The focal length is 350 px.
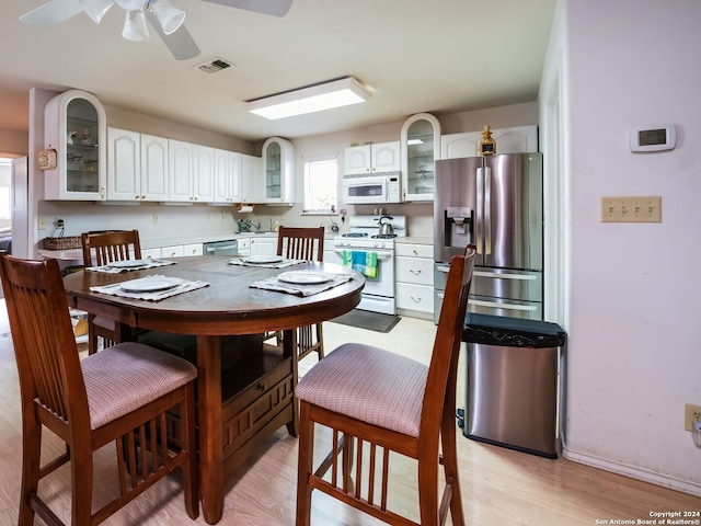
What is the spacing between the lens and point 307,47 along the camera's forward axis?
2.45 m

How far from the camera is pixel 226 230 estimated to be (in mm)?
5270

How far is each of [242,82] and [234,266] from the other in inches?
75.1

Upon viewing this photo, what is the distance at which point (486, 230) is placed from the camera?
3164mm

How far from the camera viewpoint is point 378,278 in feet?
13.2

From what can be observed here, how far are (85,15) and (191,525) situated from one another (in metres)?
2.73

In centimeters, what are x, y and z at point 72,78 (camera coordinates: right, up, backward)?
(-234, 156, -292)

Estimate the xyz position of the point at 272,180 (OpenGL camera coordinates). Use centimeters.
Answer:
(-119, 126, -528)

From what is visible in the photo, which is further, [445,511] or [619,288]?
[619,288]

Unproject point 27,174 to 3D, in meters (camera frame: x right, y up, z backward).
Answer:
(-3.17, 0.87, -3.40)

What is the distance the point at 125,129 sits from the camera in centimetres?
369

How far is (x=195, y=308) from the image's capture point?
113 centimetres

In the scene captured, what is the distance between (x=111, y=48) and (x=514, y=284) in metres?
3.63

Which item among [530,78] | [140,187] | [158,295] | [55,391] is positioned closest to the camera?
[55,391]

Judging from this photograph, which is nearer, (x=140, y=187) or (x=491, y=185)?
(x=491, y=185)

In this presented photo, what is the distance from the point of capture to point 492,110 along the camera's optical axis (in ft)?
12.6

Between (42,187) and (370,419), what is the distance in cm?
390

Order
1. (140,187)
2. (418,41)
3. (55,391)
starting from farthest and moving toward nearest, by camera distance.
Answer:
(140,187)
(418,41)
(55,391)

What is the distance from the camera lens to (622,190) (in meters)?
1.49

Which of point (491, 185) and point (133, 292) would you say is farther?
point (491, 185)

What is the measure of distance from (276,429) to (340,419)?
0.75m

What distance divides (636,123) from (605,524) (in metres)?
1.59

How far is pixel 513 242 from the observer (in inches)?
121
